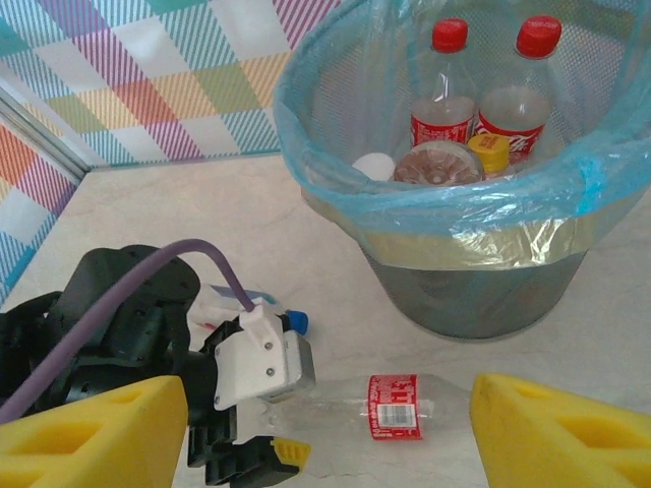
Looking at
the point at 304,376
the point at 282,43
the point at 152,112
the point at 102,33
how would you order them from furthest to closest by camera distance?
the point at 152,112
the point at 102,33
the point at 282,43
the point at 304,376

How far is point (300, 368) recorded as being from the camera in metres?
0.279

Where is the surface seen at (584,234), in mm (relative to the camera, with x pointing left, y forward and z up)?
(-133, 200, 6)

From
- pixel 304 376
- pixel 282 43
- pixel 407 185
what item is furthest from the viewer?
pixel 282 43

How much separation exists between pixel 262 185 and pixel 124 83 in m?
0.294

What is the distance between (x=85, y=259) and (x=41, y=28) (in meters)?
0.591

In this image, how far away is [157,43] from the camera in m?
0.593

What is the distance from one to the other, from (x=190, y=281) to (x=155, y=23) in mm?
475

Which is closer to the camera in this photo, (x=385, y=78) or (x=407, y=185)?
(x=407, y=185)

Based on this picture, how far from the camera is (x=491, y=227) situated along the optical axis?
0.646 feet

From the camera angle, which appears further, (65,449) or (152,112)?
(152,112)

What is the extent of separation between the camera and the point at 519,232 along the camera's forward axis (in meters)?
0.197

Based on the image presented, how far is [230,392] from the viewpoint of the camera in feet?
0.961

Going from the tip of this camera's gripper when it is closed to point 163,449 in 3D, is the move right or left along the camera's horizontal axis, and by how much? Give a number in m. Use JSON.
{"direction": "left", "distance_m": 0.034}

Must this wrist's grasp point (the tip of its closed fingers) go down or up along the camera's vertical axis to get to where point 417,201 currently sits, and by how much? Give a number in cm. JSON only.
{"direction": "up", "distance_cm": 5.7}

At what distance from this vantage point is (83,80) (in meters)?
0.690

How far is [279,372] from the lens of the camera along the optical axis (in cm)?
27.6

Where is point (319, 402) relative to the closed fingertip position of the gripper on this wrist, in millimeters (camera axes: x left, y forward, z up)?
(2, 355, -141)

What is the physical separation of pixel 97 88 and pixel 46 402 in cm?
64.3

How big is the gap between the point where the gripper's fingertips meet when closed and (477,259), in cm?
14.5

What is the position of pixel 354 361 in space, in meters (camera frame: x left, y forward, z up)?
(-0.039, 0.463, -0.135)

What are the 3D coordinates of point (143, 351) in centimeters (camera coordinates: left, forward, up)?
(10.9, 24.6, -6.5)

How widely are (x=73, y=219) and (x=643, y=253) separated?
3.039 ft

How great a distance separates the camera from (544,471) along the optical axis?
0.064m

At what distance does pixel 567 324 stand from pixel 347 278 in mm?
252

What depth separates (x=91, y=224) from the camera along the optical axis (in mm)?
771

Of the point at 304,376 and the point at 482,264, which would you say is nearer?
the point at 482,264
